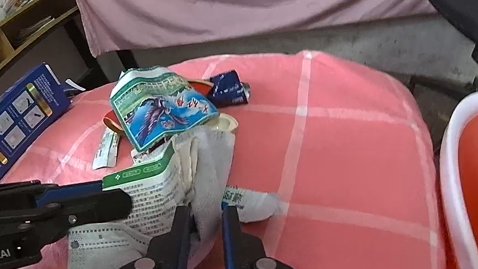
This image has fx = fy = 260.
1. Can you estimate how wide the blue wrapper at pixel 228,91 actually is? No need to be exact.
About 3 centimetres.
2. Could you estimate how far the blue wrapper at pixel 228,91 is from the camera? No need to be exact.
About 22 centimetres.
